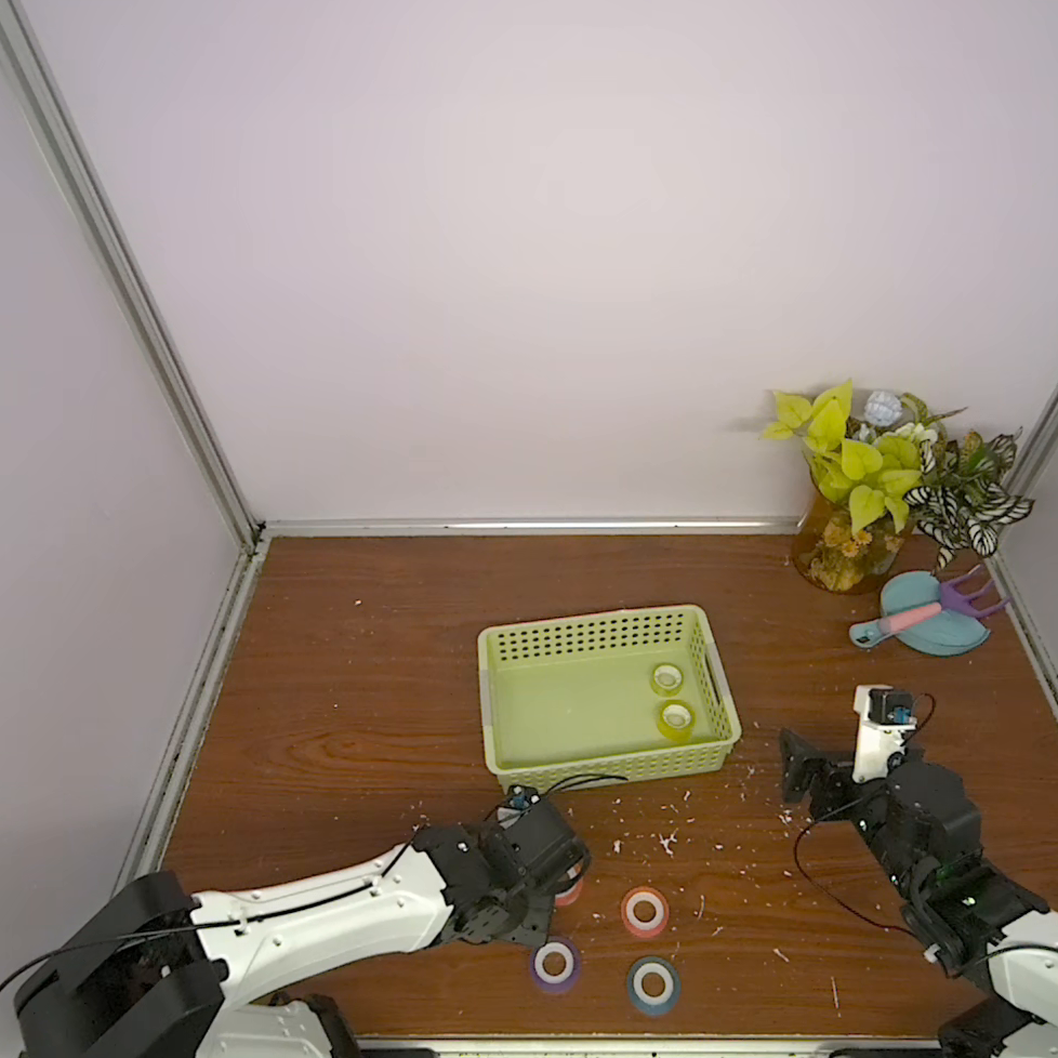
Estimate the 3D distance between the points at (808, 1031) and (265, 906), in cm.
57.2
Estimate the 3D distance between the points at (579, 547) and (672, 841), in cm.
48.6
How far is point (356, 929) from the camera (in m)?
0.518
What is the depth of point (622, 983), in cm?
80.8
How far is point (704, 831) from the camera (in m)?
0.919
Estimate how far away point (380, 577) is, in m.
1.200
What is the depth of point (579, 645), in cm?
105.1
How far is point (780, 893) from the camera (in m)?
0.876
